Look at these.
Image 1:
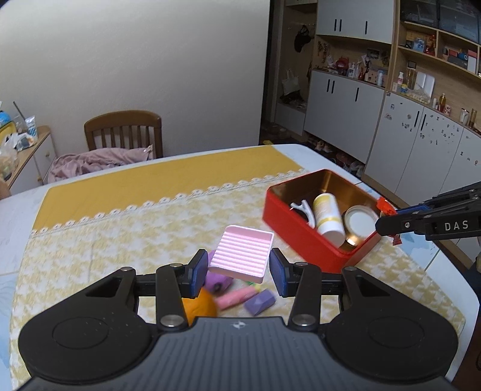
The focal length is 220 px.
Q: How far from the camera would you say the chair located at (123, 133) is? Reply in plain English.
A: From where the picture was taken, the chair located at (123, 133) is about 40.6 in away.
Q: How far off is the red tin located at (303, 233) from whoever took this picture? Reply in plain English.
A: The distance between the lens and the red tin located at (303, 233) is 12.7 in.
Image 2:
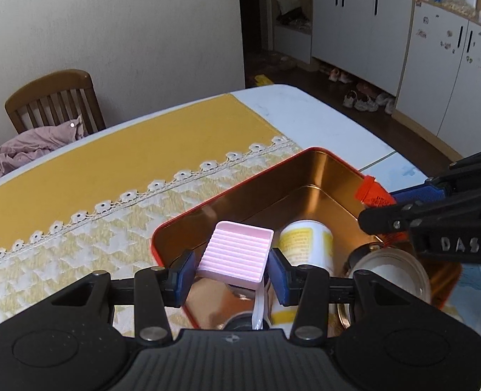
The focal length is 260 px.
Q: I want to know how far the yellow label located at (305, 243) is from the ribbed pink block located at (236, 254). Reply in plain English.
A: From the yellow label located at (305, 243) to the ribbed pink block located at (236, 254) it is 2.3 in.
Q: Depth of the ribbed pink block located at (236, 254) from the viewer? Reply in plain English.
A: From the viewpoint of this photo, the ribbed pink block located at (236, 254) is 6.2 in away.
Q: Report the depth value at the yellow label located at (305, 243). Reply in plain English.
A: Measured from the camera, the yellow label located at (305, 243) is 7.5 in away.
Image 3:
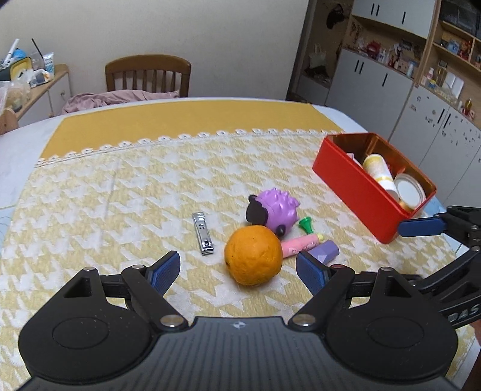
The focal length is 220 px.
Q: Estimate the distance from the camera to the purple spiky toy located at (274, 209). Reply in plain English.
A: The image puts the purple spiky toy located at (274, 209) at a depth of 9.0 in.
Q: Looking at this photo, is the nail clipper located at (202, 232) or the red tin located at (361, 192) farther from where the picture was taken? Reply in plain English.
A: Of the pair the nail clipper located at (202, 232) and the red tin located at (361, 192), the one farther out is the red tin.
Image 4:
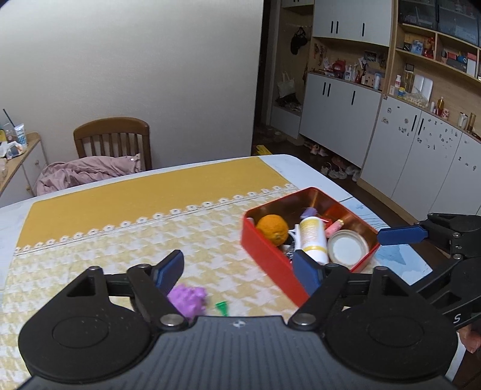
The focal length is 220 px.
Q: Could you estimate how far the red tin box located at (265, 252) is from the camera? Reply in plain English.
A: The depth at the red tin box located at (265, 252) is 12.7 in.
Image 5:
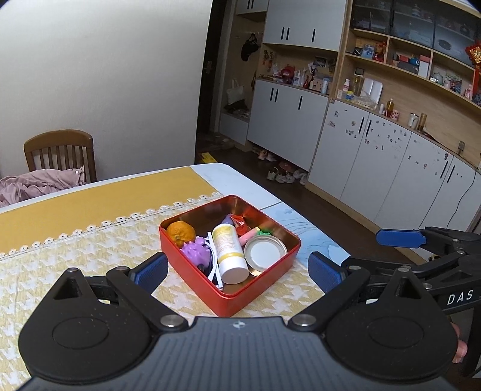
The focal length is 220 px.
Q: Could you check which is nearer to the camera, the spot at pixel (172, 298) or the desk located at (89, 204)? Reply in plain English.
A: Of the spot at pixel (172, 298) and the desk located at (89, 204), the lower depth value goes to the spot at pixel (172, 298).
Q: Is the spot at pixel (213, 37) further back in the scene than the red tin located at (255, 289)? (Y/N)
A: Y
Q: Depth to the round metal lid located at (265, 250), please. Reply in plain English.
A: Relative to the camera, the round metal lid located at (265, 250) sits at a depth of 15.2 in.
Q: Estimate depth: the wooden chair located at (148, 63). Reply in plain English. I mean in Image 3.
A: Along the camera's viewing axis, the wooden chair located at (148, 63) is 33.5 in out.
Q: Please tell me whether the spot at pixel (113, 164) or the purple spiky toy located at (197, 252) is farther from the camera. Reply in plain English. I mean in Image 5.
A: Between the purple spiky toy located at (197, 252) and the spot at pixel (113, 164), the one that lies farther from the camera is the spot at pixel (113, 164).
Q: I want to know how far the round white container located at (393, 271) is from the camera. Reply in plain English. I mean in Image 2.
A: Looking through the camera, the round white container located at (393, 271) is about 7.0 in away.
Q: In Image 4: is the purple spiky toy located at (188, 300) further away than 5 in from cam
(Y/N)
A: Y
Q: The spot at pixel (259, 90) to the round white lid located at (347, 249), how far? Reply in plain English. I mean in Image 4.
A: The distance separating the spot at pixel (259, 90) and the round white lid located at (347, 249) is roughly 122.1 in.
